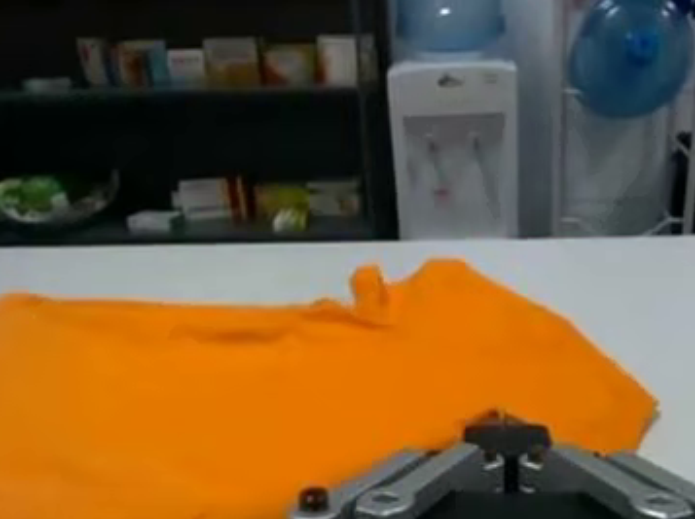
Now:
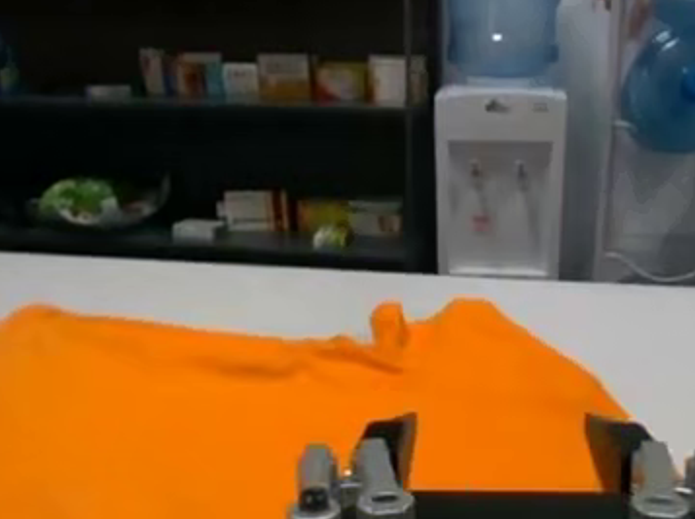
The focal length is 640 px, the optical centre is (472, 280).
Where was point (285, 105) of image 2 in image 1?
[234, 90]
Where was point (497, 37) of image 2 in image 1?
[445, 12]
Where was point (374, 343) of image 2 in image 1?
[356, 304]
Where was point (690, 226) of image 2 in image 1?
[641, 188]
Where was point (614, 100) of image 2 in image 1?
[562, 68]
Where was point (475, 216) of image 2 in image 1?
[434, 190]
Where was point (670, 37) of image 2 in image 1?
[613, 4]
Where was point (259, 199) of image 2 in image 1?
[215, 186]
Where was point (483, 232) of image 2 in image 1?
[443, 204]
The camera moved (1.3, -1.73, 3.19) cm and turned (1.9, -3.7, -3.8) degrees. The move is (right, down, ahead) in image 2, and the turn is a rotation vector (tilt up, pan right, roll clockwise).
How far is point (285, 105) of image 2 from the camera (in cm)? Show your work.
Same point in image 1: (234, 90)
Lens distortion: small
Without the rotation = (234, 90) rotated by (-1.9, 3.7, 3.8) degrees = (294, 103)
Parallax in x = 294 - 285 = 9 px, too small to triangulate
Depth ≈ 158.1 cm
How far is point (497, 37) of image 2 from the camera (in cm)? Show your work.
Same point in image 1: (445, 12)
Lens distortion: small
Without the rotation = (445, 12) rotated by (-1.9, 3.7, 3.8) degrees = (503, 37)
Parallax in x = 503 - 497 = 6 px, too small to triangulate
Depth ≈ 145.6 cm
